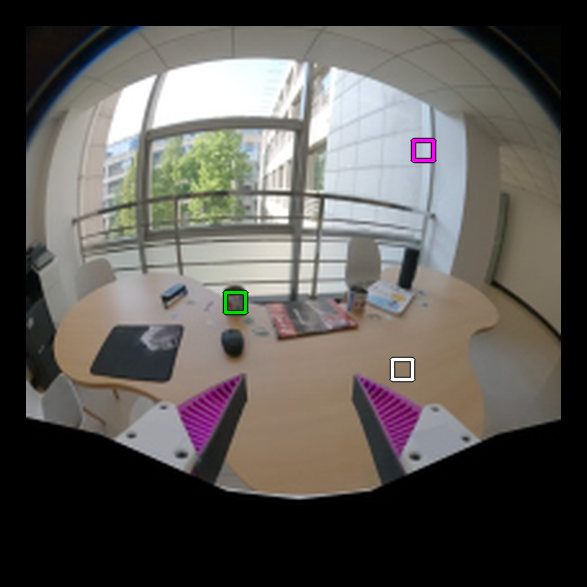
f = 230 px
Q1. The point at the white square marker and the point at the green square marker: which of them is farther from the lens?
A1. the point at the green square marker

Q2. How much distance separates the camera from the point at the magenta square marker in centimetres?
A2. 201.0 cm

